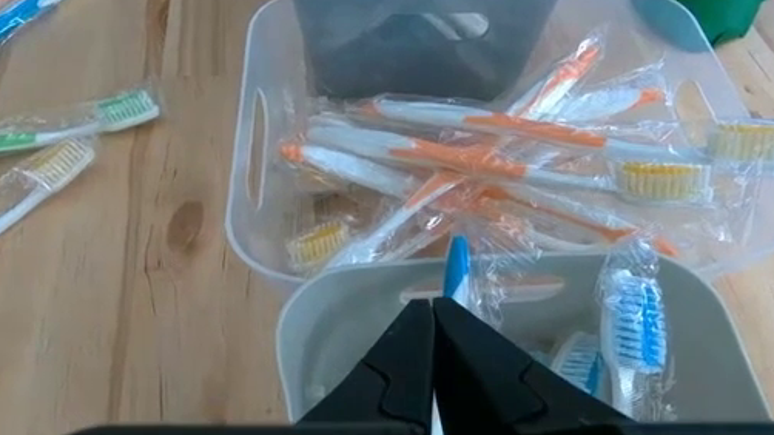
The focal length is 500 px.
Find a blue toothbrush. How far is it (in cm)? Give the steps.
Location: (632, 316)
Edge pixels: (633, 276), (633, 401)
Size in the image = 401 - 276 = 125 px
Real size ≈ 3.6 cm
Depth = focal length * real size / size in the image = 500 * 3.6 / 125 = 14.4 cm
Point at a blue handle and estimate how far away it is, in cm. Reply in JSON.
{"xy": [26, 11], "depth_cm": 31.9}
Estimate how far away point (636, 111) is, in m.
0.229
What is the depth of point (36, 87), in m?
0.294
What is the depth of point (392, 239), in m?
0.205
